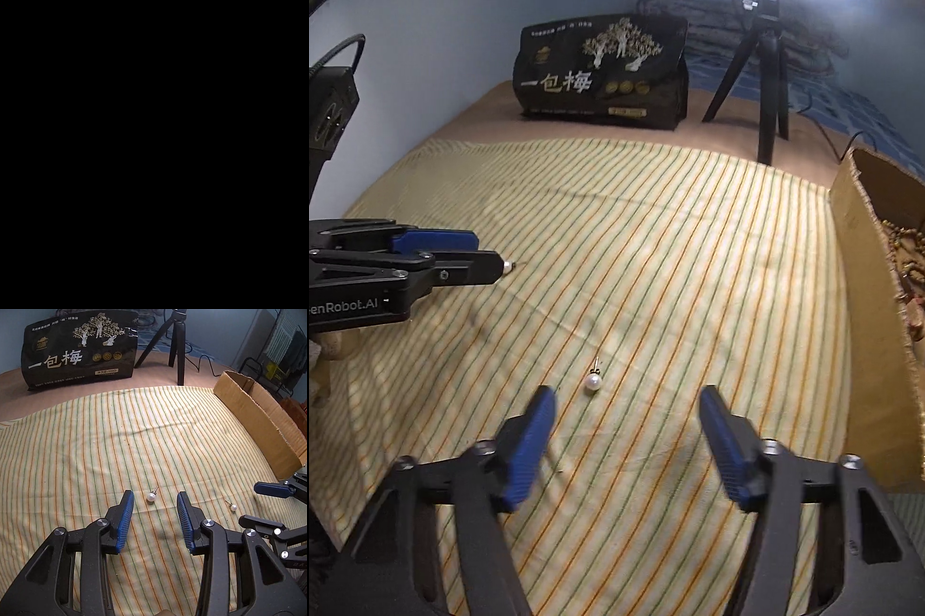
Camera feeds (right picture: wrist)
For this photo, is the open cardboard box at <871, 308> or the point at <712, 194> closer to the camera?
(A) the open cardboard box at <871, 308> (B) the point at <712, 194>
A
How far off is the point at <490, 236> from whoever took this picture?
(A) 0.10 m (B) 0.21 m
B
Is the point at <590, 349> more remote from the camera than the point at <506, 258>?
(A) Yes (B) No
B
depth of the point at <708, 398>
(A) 0.16 m (B) 0.10 m
B
The point at <765, 280> closer than 0.2 m to the lens?
(A) Yes (B) No
A
camera to the point at <819, 266> distance pls
(A) 0.09 m (B) 0.17 m
B
